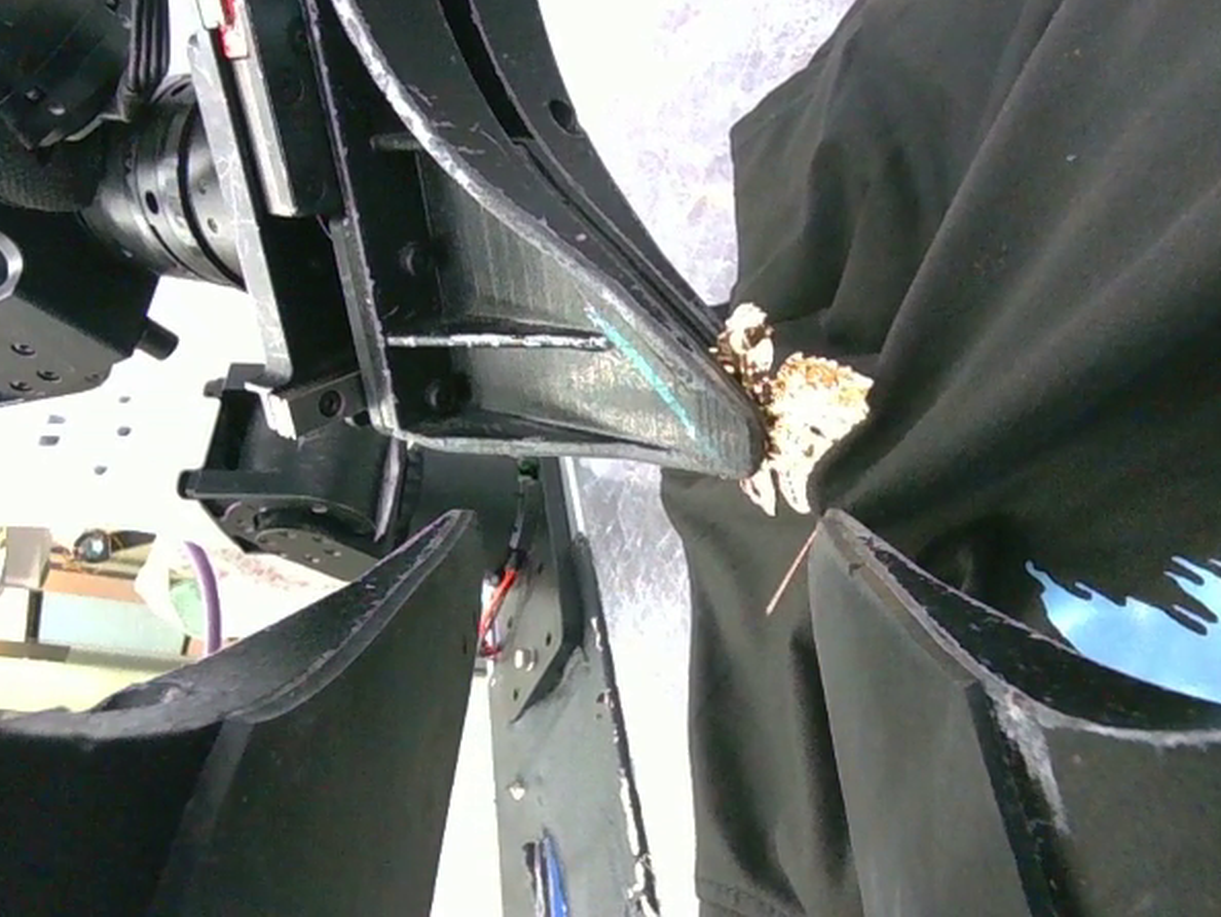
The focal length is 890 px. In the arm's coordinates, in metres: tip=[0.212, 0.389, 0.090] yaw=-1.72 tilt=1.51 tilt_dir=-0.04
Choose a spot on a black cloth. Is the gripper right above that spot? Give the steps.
Black cloth: at (1102, 216)
Where the gripper would land: (984, 607)
Error right in the picture ≈ 0.055 m
Error up in the picture ≈ 0.059 m
Picture right, in the arm's axes = (cos(yaw), sin(yaw)) = (cos(-1.72), sin(-1.72)) = (-0.149, -0.989)
Picture up, in the arm's axes = (-sin(yaw), cos(yaw)) = (0.989, -0.149)
Move = error right * picture right + error up * picture up = 0.055 * (-0.149, -0.989) + 0.059 * (0.989, -0.149) = (0.050, -0.063) m
New position = tip + move = (0.212, 0.389) + (0.050, -0.063) = (0.262, 0.326) m
Length of the move = sqrt(0.050^2 + (-0.063)^2) = 0.080 m
Lined up (within 0.02 m)? 0.080 >= 0.02, so no
